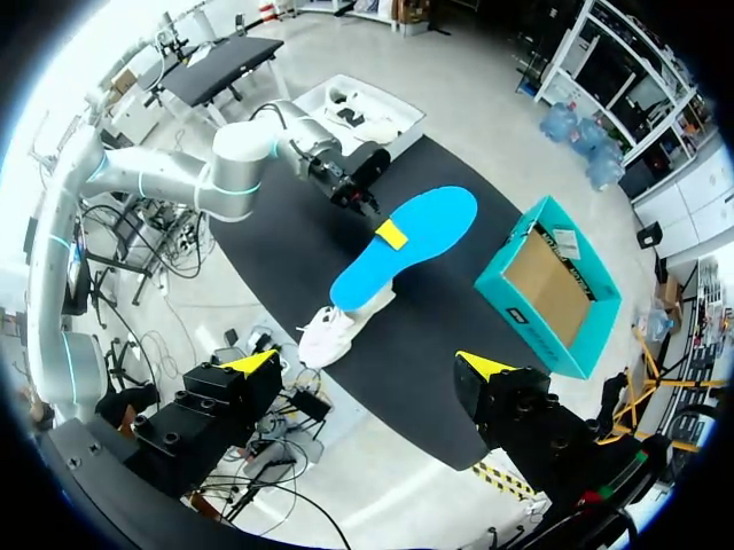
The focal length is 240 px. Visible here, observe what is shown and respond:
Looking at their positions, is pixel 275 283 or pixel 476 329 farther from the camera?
pixel 275 283

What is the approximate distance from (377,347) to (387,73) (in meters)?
2.429

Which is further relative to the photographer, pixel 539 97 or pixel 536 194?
pixel 539 97

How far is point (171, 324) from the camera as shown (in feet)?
4.380

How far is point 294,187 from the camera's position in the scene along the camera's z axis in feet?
2.178

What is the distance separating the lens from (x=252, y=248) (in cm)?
63.2

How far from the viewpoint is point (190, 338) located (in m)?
1.312

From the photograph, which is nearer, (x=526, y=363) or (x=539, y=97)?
(x=526, y=363)

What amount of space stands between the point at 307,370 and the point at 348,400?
26.1 cm

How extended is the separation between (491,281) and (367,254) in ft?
1.003

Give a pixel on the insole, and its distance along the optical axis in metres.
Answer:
[404,251], 0.336 metres

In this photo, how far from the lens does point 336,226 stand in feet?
2.079

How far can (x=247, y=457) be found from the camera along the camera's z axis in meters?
0.930

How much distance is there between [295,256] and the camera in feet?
2.040

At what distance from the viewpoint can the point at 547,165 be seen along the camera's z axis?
151.0 cm

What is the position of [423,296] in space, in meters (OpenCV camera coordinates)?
(0.136, 0.064, 0.590)

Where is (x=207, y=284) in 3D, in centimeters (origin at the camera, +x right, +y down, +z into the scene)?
(-110.0, 9.8, 138.7)

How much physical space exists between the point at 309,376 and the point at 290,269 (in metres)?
0.775
